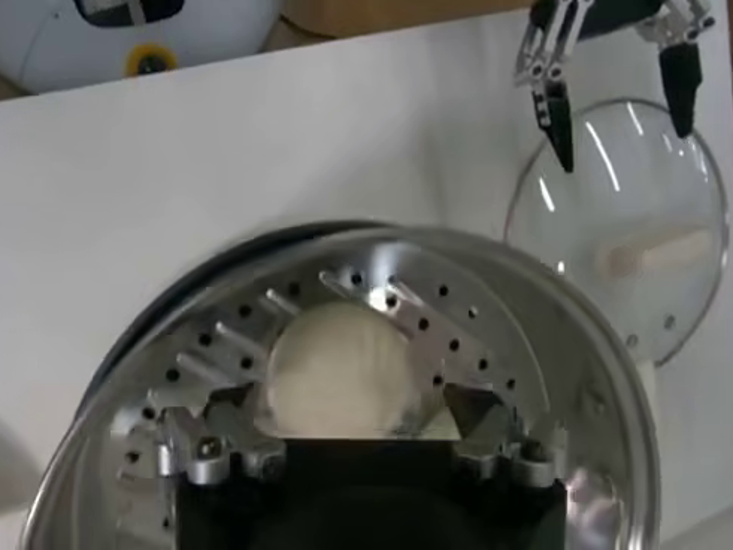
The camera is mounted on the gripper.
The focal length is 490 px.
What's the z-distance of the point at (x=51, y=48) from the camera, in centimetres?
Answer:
72.9 cm
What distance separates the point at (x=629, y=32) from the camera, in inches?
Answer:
19.9 in
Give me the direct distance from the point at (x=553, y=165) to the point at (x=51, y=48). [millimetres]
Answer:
759 mm
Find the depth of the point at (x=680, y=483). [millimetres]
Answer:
595 mm
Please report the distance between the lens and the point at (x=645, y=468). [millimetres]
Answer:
262 mm
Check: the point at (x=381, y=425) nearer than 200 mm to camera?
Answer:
Nope
